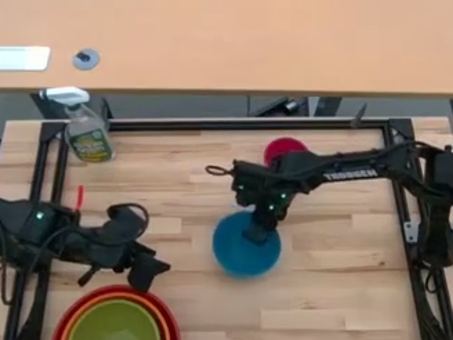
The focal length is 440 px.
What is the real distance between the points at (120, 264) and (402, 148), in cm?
51.4
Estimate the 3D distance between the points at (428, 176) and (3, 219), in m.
0.675
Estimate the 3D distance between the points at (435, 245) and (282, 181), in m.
0.361
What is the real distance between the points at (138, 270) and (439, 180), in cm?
50.8
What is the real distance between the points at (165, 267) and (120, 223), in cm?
12.2
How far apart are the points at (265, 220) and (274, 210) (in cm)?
3.8
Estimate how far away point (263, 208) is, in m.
0.949
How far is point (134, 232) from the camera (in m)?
0.769
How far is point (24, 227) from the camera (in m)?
0.668
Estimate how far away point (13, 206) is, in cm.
68.0
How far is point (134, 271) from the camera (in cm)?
74.1
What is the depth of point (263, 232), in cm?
92.8
